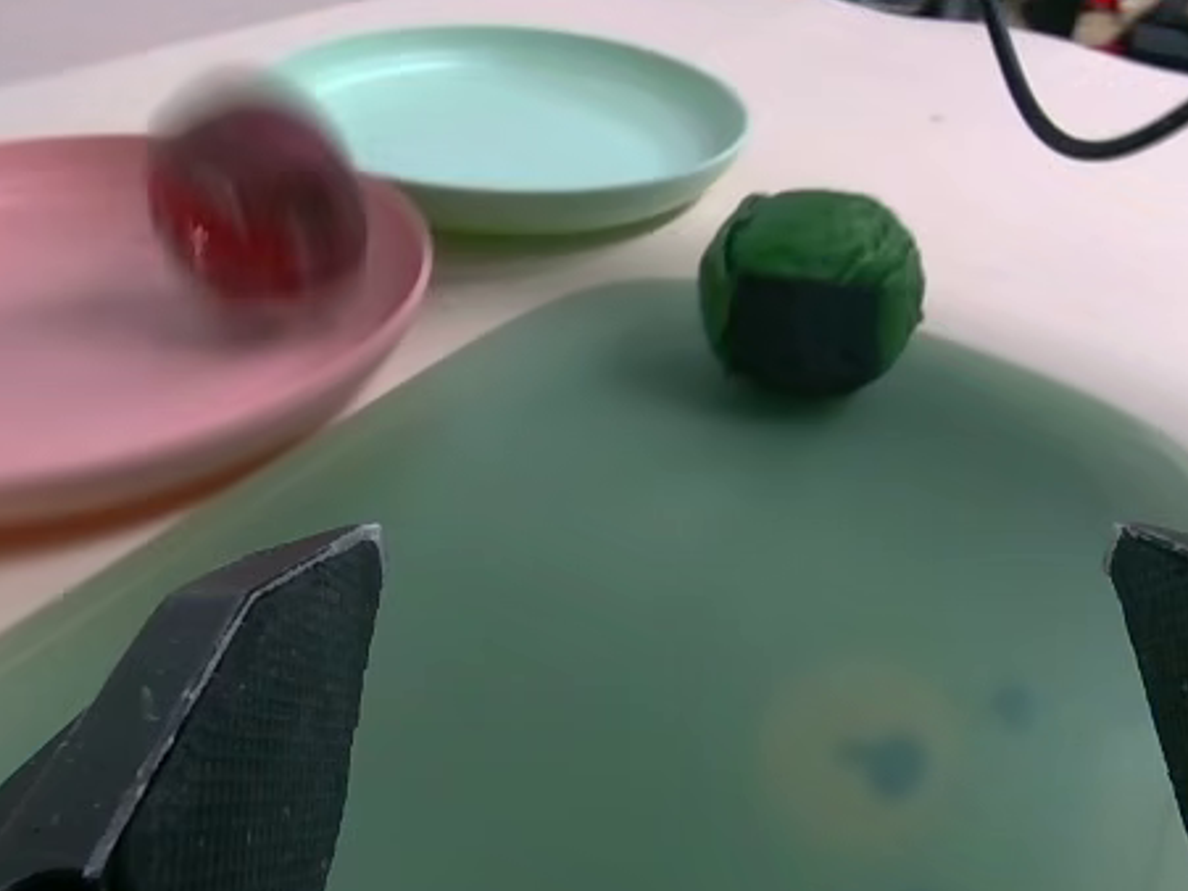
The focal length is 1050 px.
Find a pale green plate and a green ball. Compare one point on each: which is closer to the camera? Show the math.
Pale green plate: at (514, 117), depth ≈ 44.8 cm
Green ball: at (812, 291), depth ≈ 25.6 cm
Compare the depths: 25.6 < 44.8
Answer: green ball
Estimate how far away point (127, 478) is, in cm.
21.5
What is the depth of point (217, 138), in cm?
26.9
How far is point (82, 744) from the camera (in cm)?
6.3
